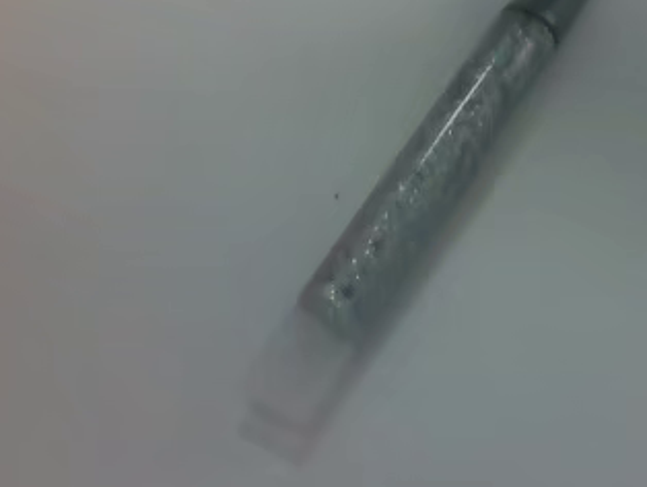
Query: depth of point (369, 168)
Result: Estimated at 26.4 cm.
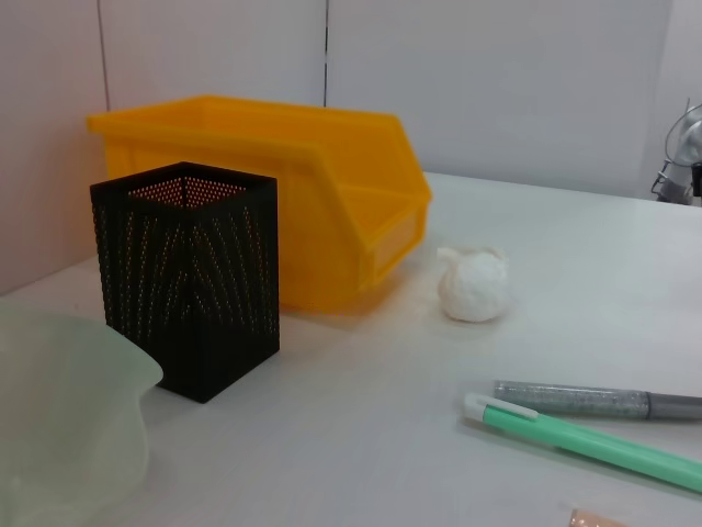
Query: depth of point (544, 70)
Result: Estimated at 78.5 cm.
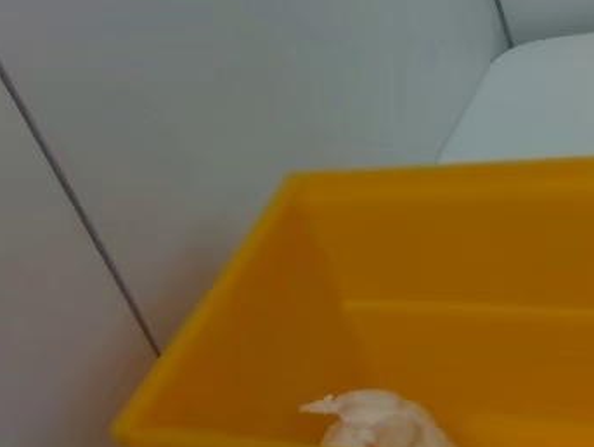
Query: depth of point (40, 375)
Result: Estimated at 35.9 cm.
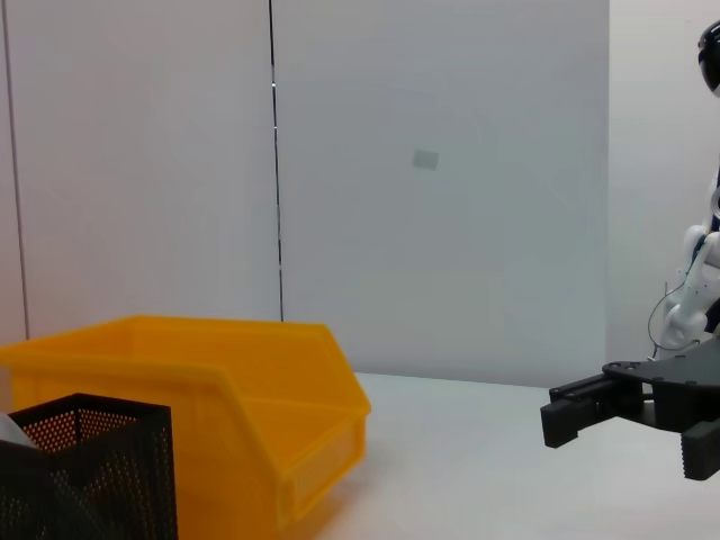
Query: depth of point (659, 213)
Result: Estimated at 219.4 cm.
